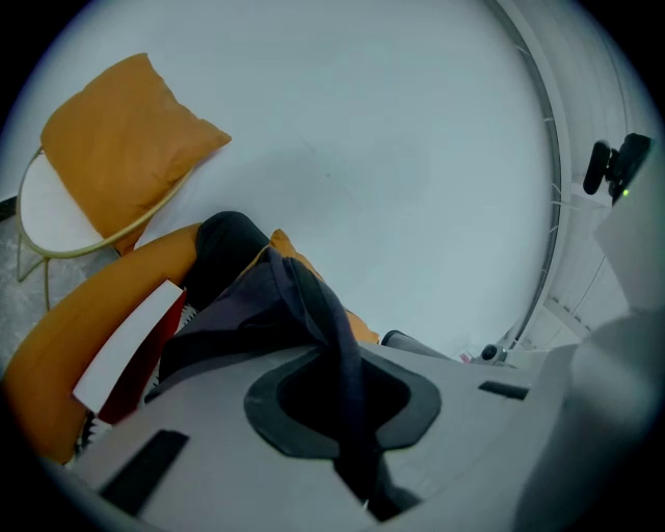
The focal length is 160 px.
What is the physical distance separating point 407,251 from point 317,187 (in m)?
0.44

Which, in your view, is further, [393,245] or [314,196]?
[393,245]

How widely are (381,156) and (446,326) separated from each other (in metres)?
1.23

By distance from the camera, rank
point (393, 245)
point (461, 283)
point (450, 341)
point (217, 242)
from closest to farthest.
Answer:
point (217, 242)
point (393, 245)
point (461, 283)
point (450, 341)

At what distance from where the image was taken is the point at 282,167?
412 mm

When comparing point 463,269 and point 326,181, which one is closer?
point 326,181

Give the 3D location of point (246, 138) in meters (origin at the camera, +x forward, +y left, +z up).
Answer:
(0.348, 0.251, 0.369)

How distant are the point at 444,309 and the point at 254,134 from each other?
50.36 inches

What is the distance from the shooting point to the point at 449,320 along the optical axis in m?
0.98

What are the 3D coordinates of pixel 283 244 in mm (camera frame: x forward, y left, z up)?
(374, 124, 51)

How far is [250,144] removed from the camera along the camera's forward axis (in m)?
0.36

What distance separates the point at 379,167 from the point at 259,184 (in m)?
0.39

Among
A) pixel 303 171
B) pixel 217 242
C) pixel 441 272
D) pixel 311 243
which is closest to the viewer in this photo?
pixel 217 242

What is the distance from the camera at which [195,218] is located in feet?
1.35

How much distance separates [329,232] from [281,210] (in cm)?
17.5

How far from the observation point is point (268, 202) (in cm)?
44.9

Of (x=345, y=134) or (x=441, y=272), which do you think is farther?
(x=441, y=272)

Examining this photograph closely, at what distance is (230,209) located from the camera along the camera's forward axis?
0.43 meters

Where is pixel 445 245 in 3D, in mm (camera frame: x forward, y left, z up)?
(652, -532, 93)

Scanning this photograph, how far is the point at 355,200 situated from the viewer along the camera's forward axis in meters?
0.50

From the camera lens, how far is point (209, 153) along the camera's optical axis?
0.935ft

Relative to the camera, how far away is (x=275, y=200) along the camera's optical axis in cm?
45.2

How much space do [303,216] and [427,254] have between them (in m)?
0.56
